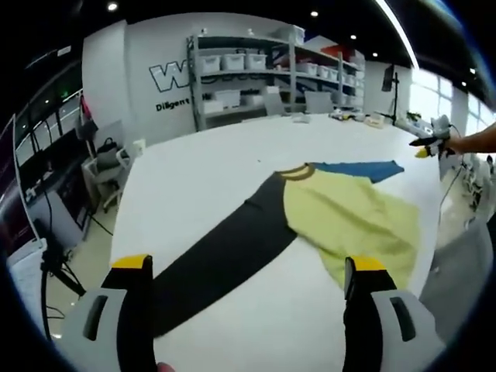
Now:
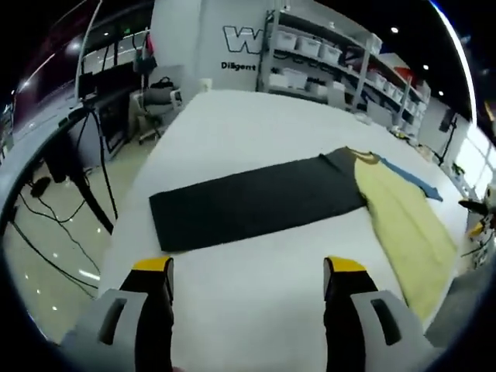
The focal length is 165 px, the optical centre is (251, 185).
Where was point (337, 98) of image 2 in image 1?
[274, 103]
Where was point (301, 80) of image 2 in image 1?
[235, 98]
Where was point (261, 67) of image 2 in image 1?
[194, 98]
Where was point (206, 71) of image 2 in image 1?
[144, 119]
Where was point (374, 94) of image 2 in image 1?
[309, 81]
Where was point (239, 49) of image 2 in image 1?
[169, 87]
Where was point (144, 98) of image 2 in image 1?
[96, 164]
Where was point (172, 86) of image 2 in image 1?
[116, 146]
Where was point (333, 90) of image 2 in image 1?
[268, 95]
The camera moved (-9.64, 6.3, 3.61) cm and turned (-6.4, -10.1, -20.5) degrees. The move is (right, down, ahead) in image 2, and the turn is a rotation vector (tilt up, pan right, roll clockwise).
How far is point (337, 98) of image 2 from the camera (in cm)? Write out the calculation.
Same point in image 1: (274, 103)
Lens distortion: too large to triangulate
Estimated depth ~ 186.4 cm
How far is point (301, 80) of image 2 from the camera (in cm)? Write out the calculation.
Same point in image 1: (235, 98)
Lens distortion: too large to triangulate
Estimated depth ~ 196.4 cm
